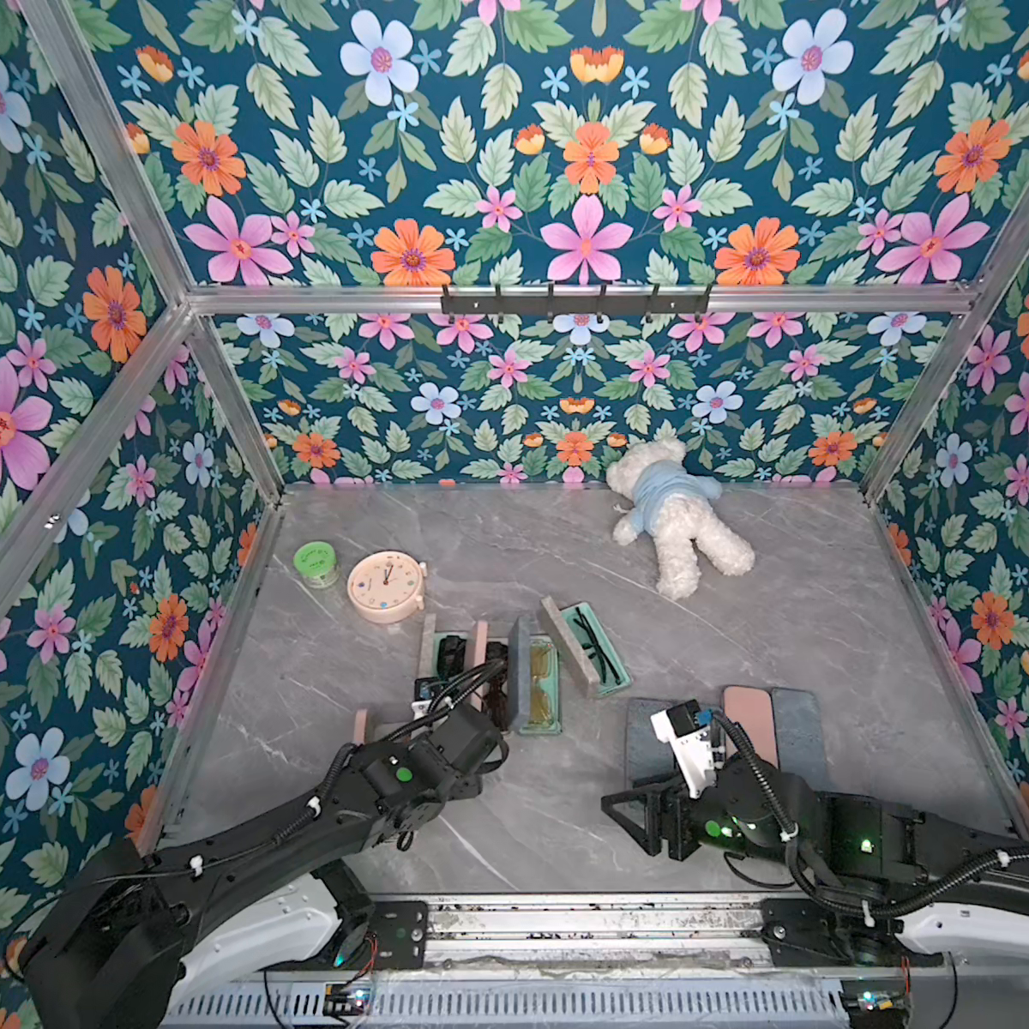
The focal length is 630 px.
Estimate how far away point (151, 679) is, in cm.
91.0
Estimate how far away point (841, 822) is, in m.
0.562
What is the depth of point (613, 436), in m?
1.180
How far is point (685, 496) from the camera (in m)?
1.077
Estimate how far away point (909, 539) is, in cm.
116.0
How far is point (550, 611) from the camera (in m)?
0.949
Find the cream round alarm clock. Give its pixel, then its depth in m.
(385, 586), 1.047 m
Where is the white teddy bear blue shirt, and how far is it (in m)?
(664, 496), 1.083 m
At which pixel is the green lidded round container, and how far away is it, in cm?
(315, 562), 105.1 cm
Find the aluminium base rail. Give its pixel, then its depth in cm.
(466, 936), 76.1 cm
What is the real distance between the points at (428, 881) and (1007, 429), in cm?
102.5
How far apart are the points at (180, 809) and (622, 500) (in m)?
0.852
